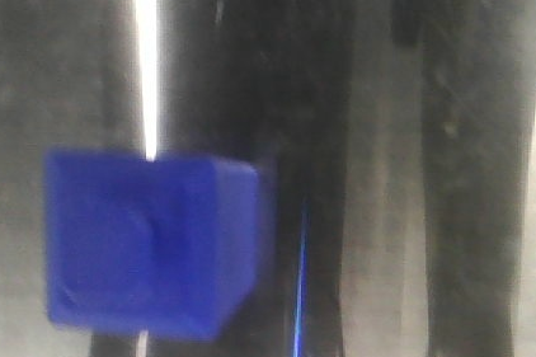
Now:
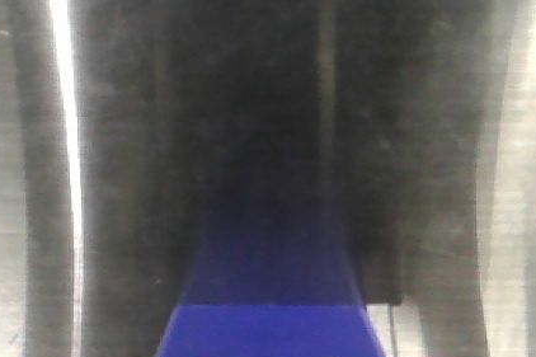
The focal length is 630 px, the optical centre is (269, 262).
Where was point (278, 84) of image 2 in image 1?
[201, 21]
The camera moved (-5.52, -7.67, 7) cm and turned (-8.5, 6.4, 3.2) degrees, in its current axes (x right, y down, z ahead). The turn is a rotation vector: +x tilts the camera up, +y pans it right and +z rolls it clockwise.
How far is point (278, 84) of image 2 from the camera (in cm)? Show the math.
Same point in image 1: (201, 21)
Lens distortion: small
Corrected for the turn = (201, 21) rotated by (8.5, -6.4, -3.2) degrees = (103, -93)
Shift in y = -93 - 84 = -177 px
Pixels from centre = -93 - 262 = -355 px
Depth = (focal length × move down - pixels from centre × move ahead) / shift = (630 × (-7.67) - (-355) × 7) / (-177) = (-4832.1 - (-2485)) / (-177) = -2347.1 / (-177) = 13.3 cm
